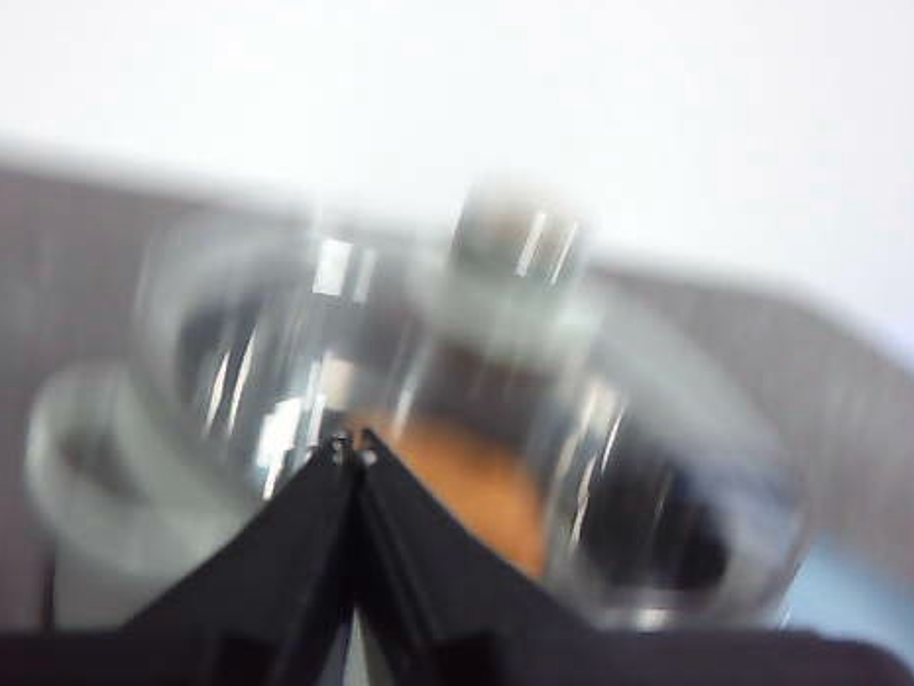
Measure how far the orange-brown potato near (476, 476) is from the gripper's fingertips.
The gap is 9.6 inches.
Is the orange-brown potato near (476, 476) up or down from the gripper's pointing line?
It's down in the gripper's frame.
